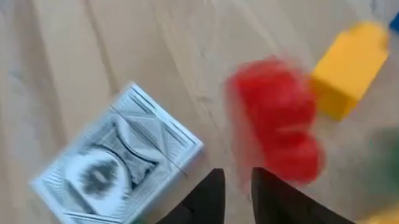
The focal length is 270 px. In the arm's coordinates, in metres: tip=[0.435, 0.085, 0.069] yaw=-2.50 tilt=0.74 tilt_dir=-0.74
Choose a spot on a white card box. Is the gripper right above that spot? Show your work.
White card box: pixel (118, 172)
Spot straight below the gripper: (244, 197)
Offset right in the image ≈ -0.074 m
Offset up in the image ≈ 0.013 m
Image right, in the arm's axes = (cos(yaw), sin(yaw)) = (cos(-2.50), sin(-2.50)) = (-0.801, -0.598)
Image up, in the arm's axes = (-sin(yaw), cos(yaw)) = (0.598, -0.801)
Move = offset right * image right + offset up * image up = -0.074 * (-0.801, -0.598) + 0.013 * (0.598, -0.801) = (0.067, 0.034) m
Goal = tip + move = (0.435, 0.085) + (0.067, 0.034) = (0.502, 0.119) m
Distance to move = sqrt(0.067^2 + 0.034^2) = 0.075 m
Lined up (within 0.02 m)? 0.075 >= 0.02, so no
